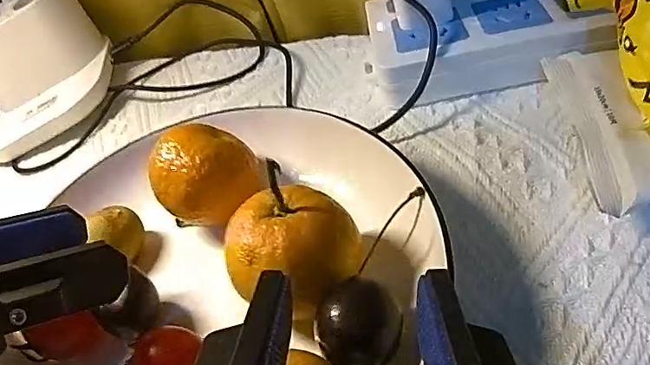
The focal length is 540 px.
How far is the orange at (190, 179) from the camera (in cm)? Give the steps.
Real size ≈ 3.8 cm
Endpoints: (164, 207), (234, 135)
Apparent size = sqrt((234 - 164)^2 + (207 - 135)^2) = 100 px
Depth = focal length * real size / apparent size = 540 * 3.8 / 100 = 20.5 cm
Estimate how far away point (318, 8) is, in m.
0.310
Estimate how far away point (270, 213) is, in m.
0.158
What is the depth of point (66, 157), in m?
0.285
